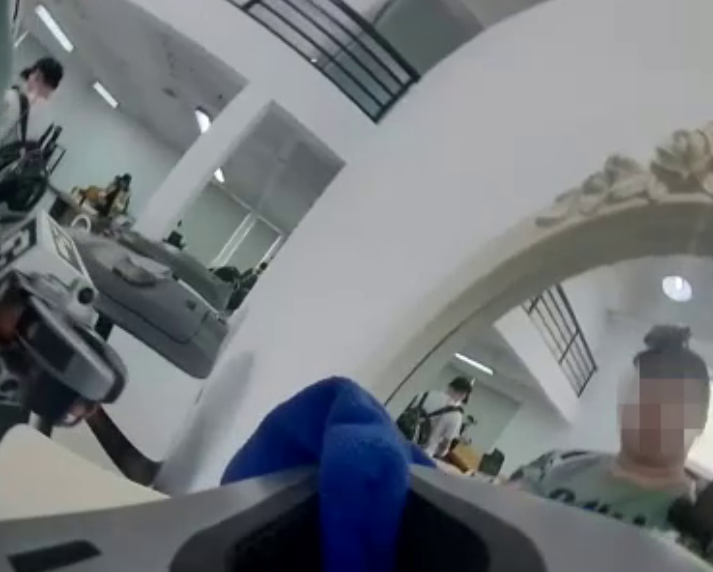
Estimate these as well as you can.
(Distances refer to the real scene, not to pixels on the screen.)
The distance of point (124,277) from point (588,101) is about 38.9 inches.
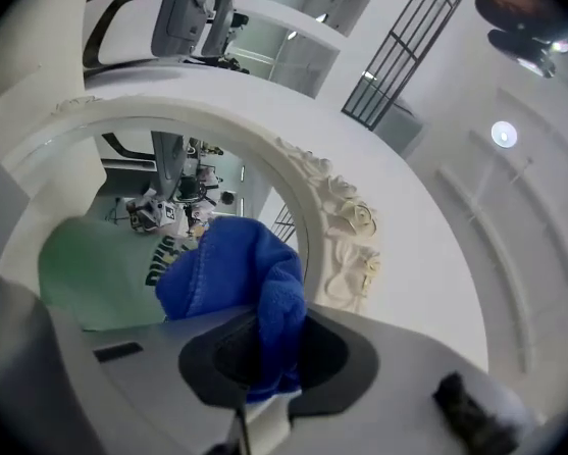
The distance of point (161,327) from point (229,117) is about 12.9 inches.
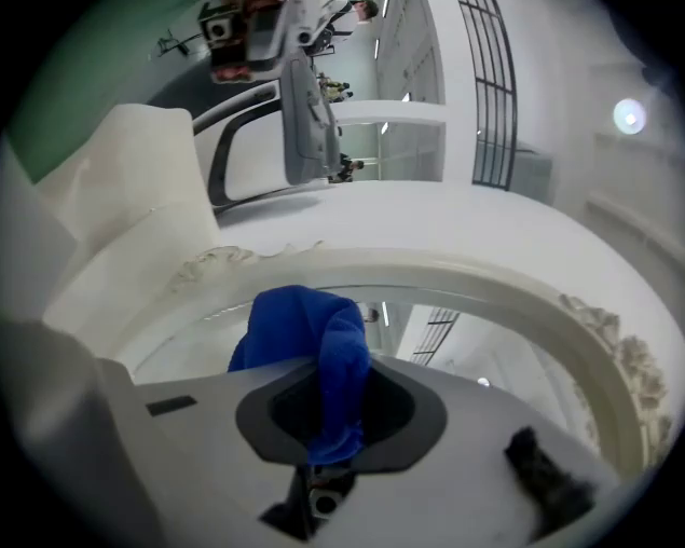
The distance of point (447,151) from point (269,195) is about 86.6 inches.
